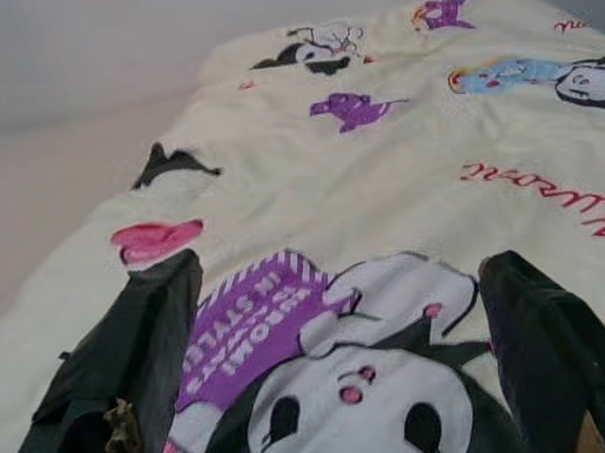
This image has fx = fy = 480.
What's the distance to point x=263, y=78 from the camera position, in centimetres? around 71.3 centimetres
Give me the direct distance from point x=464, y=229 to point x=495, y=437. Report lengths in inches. around 5.5 inches
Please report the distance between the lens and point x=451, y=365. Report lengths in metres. around 0.231 metres
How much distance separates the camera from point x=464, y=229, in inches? around 12.3 inches
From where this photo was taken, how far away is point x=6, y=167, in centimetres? around 82.6 centimetres
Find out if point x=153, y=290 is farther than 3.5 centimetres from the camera yes
